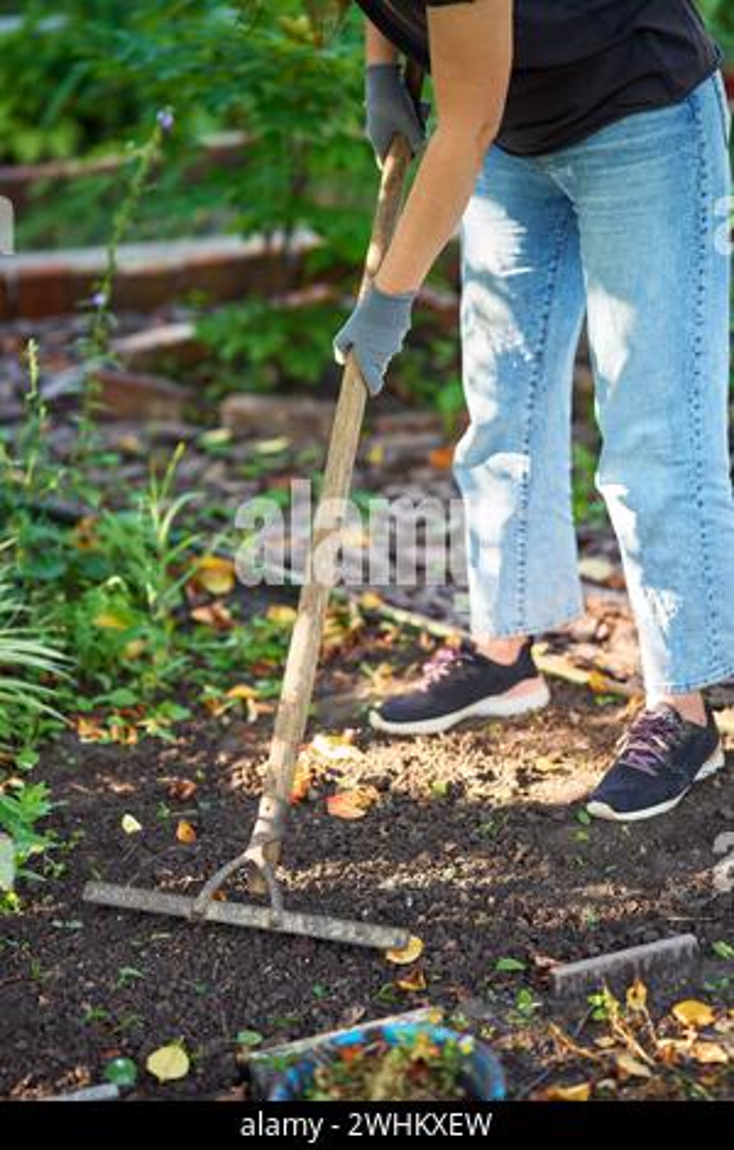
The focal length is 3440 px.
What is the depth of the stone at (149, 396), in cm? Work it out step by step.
Endpoints: (95, 392), (188, 403)
True span ~ 27.3 cm
Span in pixels = sqrt((188 - 95)**2 + (403 - 392)**2) = 94 px
Depth = focal length * true span / span in pixels = 3440 * 27.3 / 94 = 999.1 cm
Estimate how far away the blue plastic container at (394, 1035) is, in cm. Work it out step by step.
Endpoints: (273, 1083), (506, 1081)
True span ~ 29.3 cm
Span in pixels = sqrt((506 - 273)**2 + (1083 - 1081)**2) = 233 px
Depth = focal length * true span / span in pixels = 3440 * 29.3 / 233 = 432.6 cm
